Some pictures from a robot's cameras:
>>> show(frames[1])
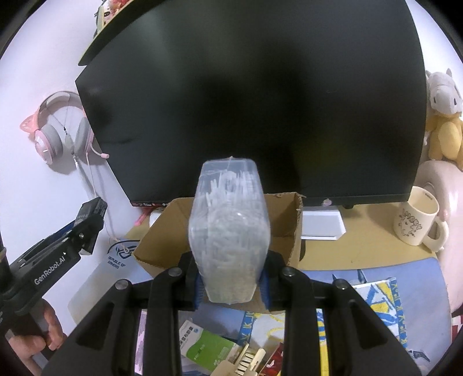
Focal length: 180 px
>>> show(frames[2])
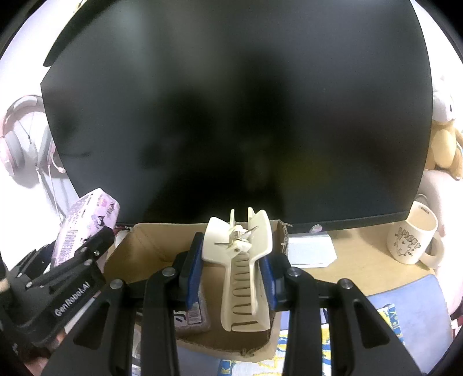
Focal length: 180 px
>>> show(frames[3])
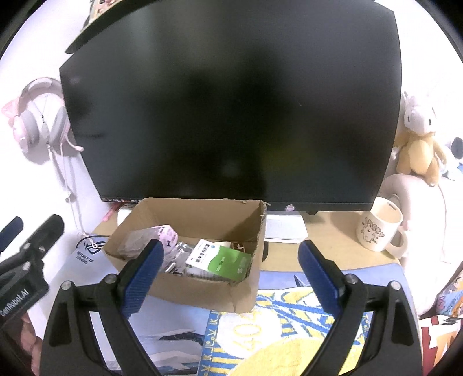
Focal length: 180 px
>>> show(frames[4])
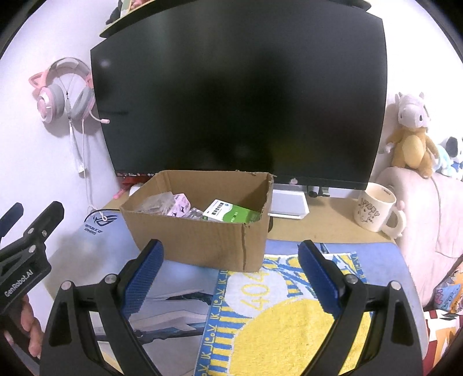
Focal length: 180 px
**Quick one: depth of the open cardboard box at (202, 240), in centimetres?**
~23.1 cm.

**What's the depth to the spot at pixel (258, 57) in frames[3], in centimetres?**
~16.6 cm.

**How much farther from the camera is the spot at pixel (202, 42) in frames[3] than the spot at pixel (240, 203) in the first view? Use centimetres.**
9.1 cm.

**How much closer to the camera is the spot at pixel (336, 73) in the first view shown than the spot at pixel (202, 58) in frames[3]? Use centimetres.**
3.2 cm.

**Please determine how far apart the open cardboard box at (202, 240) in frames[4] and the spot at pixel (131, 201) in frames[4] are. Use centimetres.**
~15.9 cm.

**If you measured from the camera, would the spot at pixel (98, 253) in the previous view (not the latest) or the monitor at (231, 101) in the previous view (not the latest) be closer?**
The monitor at (231, 101) in the previous view (not the latest).

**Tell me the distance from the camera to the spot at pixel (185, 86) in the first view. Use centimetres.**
~20.5 cm.

